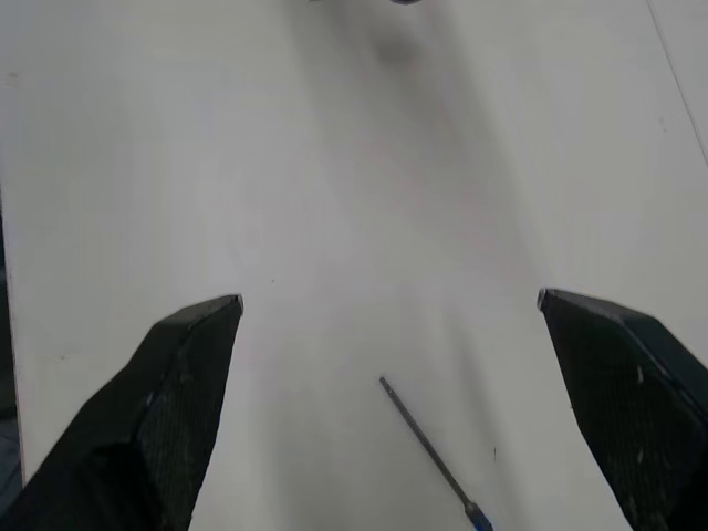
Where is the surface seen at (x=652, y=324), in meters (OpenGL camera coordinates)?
(0.050, -0.010, -0.072)

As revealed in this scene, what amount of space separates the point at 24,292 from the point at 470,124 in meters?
0.24

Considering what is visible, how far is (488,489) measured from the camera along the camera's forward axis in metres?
0.20

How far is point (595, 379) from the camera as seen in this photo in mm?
78

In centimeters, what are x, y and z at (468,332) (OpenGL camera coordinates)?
(5.8, -3.2, -21.3)

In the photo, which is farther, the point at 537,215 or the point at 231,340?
the point at 537,215

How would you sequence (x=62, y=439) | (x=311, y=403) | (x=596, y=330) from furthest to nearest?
(x=311, y=403), (x=596, y=330), (x=62, y=439)

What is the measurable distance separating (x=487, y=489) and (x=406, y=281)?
101 millimetres

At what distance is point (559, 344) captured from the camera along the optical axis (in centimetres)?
9.4

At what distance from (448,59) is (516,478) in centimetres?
22.6

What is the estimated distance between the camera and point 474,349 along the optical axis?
211 millimetres

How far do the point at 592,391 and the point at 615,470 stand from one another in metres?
0.01

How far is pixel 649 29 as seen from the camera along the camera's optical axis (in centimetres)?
29.3

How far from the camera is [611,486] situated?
7.4cm

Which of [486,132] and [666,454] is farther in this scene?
[486,132]

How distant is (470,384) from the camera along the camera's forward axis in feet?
0.68

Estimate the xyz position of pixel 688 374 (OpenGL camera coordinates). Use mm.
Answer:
(48, -15, -62)

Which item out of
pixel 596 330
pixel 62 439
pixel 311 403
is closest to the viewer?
pixel 62 439

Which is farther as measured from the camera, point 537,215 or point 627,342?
point 537,215

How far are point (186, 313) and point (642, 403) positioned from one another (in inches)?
3.08

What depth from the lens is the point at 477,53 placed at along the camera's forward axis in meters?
0.26

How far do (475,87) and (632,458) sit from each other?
0.23 meters

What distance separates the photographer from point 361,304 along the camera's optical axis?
208mm
